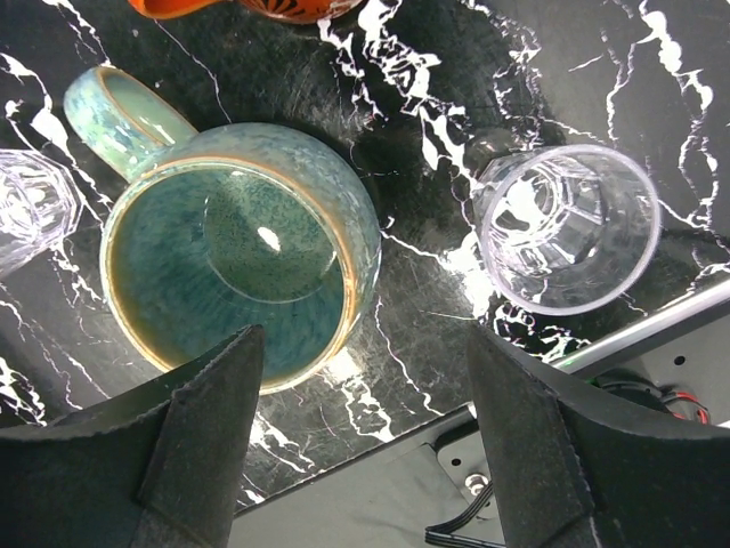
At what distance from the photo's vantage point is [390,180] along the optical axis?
22.7cm

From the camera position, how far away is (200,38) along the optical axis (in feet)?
0.679

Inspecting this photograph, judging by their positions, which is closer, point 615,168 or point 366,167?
point 615,168

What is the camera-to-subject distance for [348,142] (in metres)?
0.221

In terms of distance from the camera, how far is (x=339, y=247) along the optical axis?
0.499 feet

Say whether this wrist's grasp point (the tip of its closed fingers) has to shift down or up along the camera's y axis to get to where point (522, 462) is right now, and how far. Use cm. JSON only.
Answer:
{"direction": "down", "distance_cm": 2.0}

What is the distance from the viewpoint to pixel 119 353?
270 millimetres

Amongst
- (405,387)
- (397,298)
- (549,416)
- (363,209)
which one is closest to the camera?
(549,416)

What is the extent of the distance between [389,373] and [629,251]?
0.147 metres

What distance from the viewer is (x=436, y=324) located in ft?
0.838

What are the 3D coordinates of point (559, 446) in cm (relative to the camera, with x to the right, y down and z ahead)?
(3.3, 2.9, 7.7)

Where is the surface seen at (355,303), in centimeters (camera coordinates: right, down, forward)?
(-0.5, 0.9, 16.2)

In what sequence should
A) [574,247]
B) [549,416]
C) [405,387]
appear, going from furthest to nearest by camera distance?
[405,387] > [574,247] > [549,416]

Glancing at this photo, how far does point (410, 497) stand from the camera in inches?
11.76

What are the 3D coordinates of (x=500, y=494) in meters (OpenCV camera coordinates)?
(0.033, 0.055, 0.112)

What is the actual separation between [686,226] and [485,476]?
18.4cm

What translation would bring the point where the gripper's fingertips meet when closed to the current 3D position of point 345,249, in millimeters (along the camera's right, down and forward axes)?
(-7, -29, 4)

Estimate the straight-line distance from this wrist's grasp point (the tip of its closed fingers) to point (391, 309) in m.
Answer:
0.105

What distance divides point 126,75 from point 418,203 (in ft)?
0.458

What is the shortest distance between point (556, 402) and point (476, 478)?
22.5 centimetres

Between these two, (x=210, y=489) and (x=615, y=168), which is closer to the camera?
(x=210, y=489)

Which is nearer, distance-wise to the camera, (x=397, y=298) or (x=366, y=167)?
(x=366, y=167)

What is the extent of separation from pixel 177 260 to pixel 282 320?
5.6 centimetres

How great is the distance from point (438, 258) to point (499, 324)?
54 mm

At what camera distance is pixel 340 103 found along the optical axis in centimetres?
21.5

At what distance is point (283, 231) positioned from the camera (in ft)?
0.749

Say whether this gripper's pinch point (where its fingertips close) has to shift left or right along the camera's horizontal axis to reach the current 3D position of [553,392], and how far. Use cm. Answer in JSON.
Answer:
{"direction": "right", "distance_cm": 3.8}
